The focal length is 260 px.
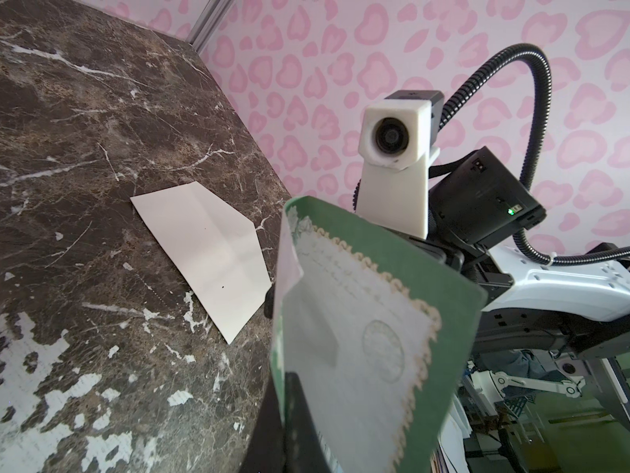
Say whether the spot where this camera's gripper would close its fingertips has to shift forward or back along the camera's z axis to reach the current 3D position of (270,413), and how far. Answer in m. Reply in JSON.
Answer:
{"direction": "back", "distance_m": 0.022}

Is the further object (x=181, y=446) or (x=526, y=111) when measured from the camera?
(x=526, y=111)

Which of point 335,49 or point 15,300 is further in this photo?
point 335,49

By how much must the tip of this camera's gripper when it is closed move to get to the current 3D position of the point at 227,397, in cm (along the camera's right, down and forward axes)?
(-9.3, 13.0, 21.3)

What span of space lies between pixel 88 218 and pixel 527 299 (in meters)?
0.479

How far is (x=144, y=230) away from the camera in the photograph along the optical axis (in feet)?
1.023

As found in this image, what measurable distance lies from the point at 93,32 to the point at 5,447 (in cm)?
52.4

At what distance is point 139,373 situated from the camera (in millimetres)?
241

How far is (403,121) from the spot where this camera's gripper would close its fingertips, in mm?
135

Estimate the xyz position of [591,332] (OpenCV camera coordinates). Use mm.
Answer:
(326, 107, 362)

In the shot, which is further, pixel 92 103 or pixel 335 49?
pixel 335 49

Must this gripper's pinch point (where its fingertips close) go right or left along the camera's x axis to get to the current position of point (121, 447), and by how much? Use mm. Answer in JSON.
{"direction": "left", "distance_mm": 153}

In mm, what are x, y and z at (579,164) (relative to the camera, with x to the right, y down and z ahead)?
(524, -136, 605)

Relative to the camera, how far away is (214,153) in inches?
20.00

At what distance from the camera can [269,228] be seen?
0.547m

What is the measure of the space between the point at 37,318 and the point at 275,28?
716 millimetres

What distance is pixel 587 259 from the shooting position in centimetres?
34.4

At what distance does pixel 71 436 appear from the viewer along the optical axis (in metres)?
0.184

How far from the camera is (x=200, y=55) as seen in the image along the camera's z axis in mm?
684

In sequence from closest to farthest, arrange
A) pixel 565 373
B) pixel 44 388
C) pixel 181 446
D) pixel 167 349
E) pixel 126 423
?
pixel 44 388 → pixel 126 423 → pixel 181 446 → pixel 167 349 → pixel 565 373

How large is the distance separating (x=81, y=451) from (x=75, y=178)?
9.93 inches

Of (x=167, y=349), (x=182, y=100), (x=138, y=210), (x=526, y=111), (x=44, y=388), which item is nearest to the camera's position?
(x=44, y=388)

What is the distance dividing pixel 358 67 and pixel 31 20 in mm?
586

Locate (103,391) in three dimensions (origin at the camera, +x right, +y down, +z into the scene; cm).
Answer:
(-18.8, 12.8, 21.3)

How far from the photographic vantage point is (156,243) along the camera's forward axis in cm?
31.7

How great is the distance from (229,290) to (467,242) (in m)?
0.299

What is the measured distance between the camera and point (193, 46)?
663 mm
